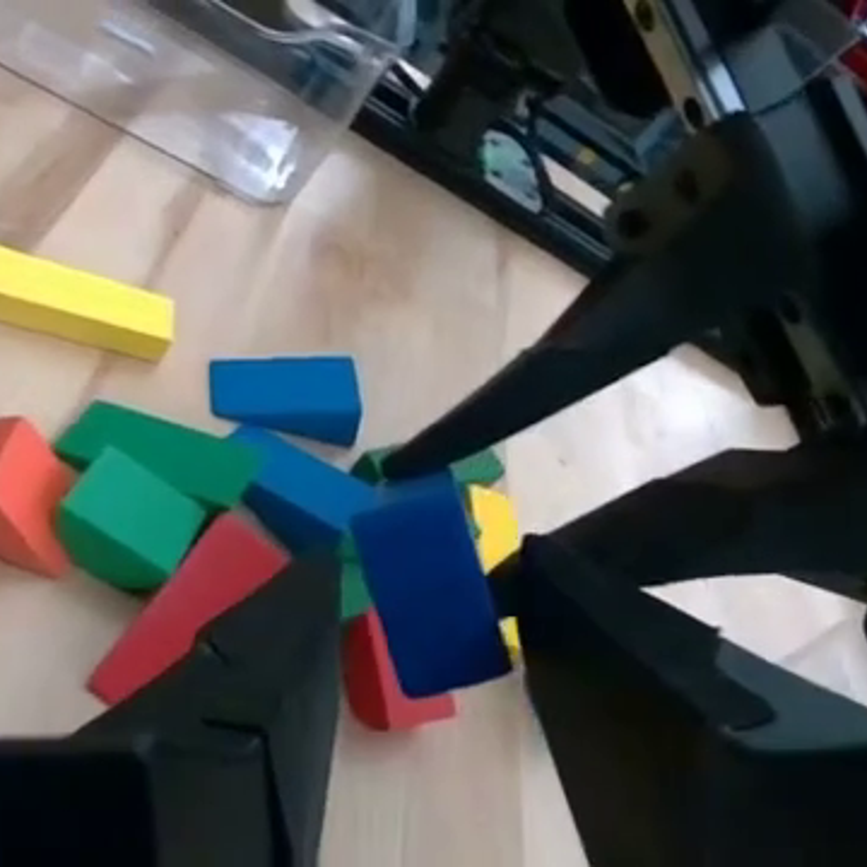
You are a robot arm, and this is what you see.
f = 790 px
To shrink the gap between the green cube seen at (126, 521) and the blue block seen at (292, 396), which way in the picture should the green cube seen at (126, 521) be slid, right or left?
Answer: Right
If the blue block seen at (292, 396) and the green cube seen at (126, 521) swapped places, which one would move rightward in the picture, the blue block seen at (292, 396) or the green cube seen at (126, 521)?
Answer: The green cube
